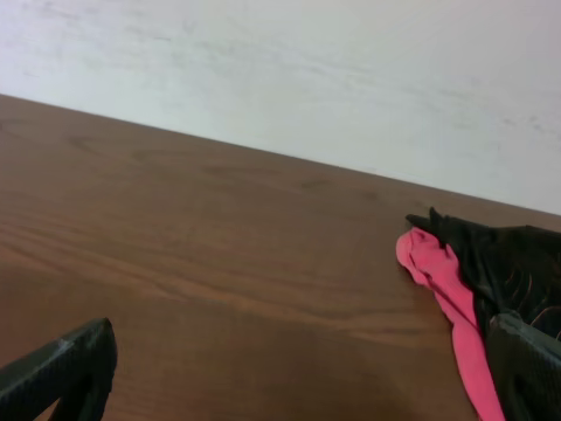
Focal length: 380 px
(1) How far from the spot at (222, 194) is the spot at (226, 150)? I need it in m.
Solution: 0.138
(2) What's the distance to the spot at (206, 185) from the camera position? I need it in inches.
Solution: 19.3
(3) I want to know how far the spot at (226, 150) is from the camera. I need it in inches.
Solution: 23.4
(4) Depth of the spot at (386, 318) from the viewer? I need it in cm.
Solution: 34.1
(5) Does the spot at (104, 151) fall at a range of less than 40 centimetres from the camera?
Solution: No
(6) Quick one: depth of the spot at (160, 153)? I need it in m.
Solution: 0.543
